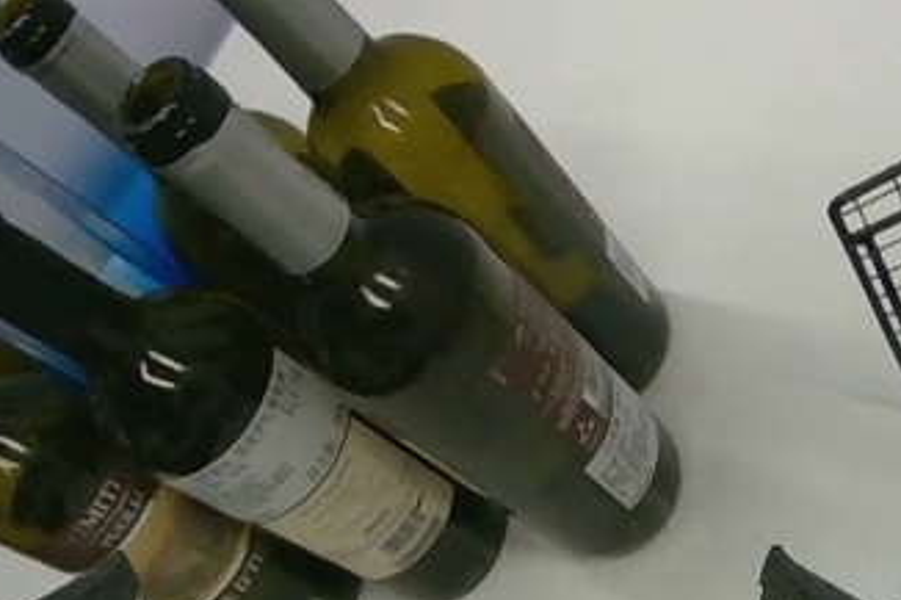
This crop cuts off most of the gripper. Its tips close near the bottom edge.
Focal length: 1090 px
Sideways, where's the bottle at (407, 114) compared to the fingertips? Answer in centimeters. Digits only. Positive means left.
2.1

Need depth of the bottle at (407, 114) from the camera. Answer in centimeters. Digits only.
37.3

